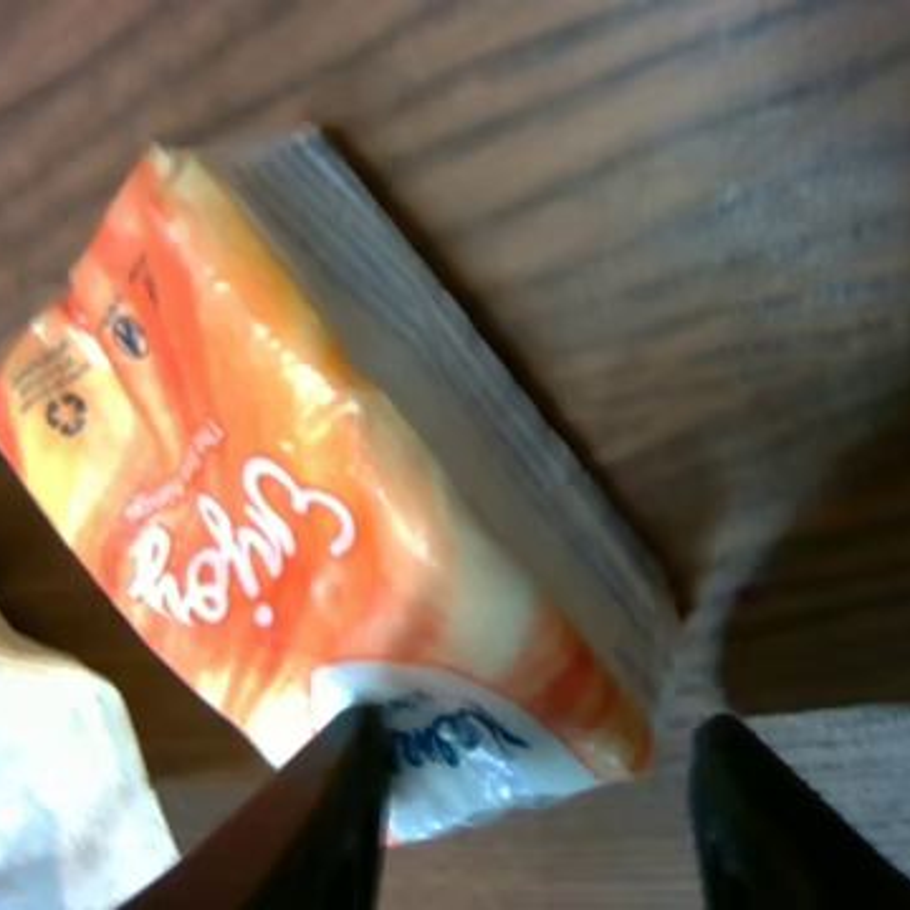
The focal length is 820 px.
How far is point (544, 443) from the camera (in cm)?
9.4
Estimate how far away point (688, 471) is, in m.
0.09
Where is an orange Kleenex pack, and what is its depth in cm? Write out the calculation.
Position in the image: (319, 501)
Endpoints: (101, 224), (560, 798)
Span in the image = sqrt((560 - 101)^2 + (798 - 224)^2) = 735 px
Physical span ≈ 7.7 cm
Distance = focal length * physical span / span in the image = 820 * 7.7 / 735 = 8.6 cm
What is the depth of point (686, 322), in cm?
8.4
